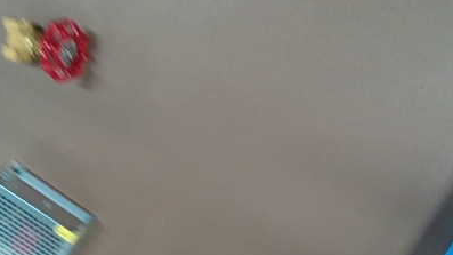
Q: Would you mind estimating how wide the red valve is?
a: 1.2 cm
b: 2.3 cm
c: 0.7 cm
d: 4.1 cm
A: d
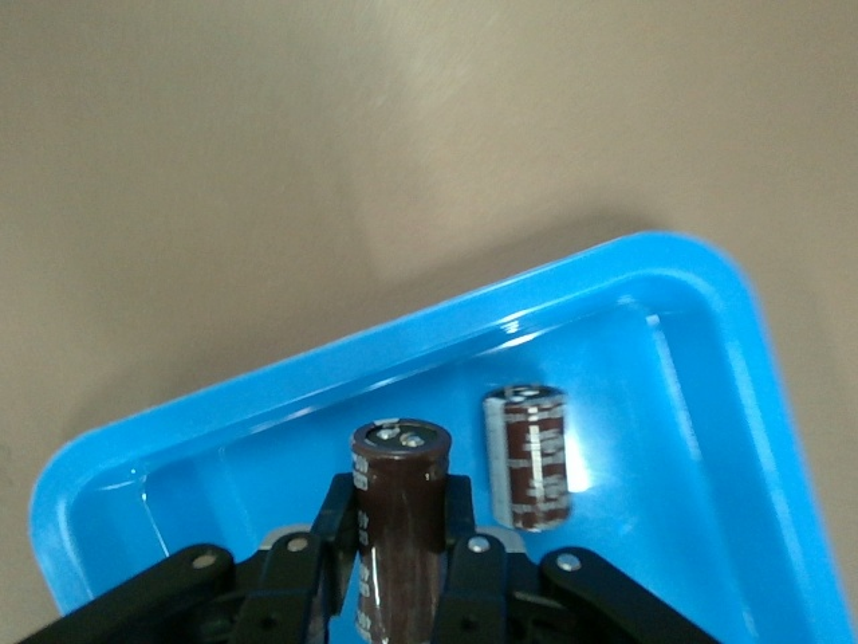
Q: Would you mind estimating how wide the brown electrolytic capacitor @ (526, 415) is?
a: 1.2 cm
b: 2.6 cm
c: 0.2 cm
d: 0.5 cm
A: b
